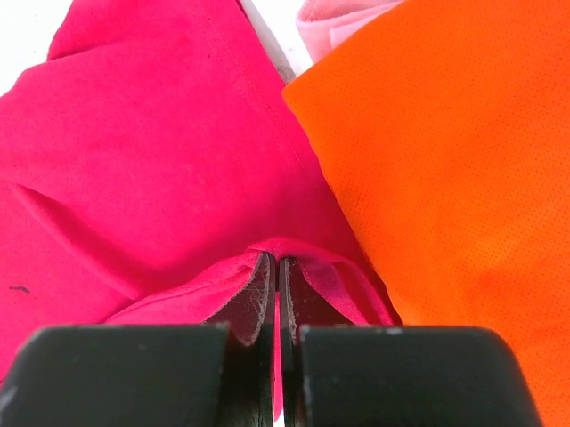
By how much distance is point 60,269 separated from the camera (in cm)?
25.3

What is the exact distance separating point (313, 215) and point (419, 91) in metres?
0.09

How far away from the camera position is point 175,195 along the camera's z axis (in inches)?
8.19

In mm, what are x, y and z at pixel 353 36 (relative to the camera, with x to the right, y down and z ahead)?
(25, -63, 122)

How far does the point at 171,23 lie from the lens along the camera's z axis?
17.7 centimetres

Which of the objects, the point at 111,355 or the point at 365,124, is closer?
the point at 111,355

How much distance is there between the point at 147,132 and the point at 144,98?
0.02m

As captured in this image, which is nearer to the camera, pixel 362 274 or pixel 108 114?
pixel 362 274

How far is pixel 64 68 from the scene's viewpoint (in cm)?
19.2

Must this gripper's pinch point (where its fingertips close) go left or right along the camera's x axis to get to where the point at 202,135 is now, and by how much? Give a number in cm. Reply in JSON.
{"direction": "left", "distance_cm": 4.3}

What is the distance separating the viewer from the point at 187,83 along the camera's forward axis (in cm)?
18.7

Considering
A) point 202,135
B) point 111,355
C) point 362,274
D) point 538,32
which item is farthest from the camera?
point 202,135

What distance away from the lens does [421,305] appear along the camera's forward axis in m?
0.14

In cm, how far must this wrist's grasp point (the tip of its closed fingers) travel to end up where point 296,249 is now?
1.0

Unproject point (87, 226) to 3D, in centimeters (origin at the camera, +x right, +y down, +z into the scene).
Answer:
(-13.1, 0.8, 23.1)

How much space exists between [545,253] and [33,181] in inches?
10.87

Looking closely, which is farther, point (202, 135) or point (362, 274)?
point (202, 135)

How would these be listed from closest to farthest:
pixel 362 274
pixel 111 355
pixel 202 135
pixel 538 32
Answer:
pixel 111 355 → pixel 538 32 → pixel 362 274 → pixel 202 135

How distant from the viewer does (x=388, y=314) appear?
0.17 m

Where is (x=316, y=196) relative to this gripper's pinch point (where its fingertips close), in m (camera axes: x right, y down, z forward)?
(0.020, -0.031, 0.043)

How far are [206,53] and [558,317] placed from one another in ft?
0.62

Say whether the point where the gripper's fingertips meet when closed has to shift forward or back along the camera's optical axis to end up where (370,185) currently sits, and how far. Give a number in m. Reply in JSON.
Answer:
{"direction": "back", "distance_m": 0.020}

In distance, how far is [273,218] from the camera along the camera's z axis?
0.657 feet

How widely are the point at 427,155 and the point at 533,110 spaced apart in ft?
0.11

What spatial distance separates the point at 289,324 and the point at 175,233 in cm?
15.6

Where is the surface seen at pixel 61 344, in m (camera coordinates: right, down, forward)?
(-0.021, 0.013, 0.033)

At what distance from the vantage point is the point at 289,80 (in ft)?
0.56
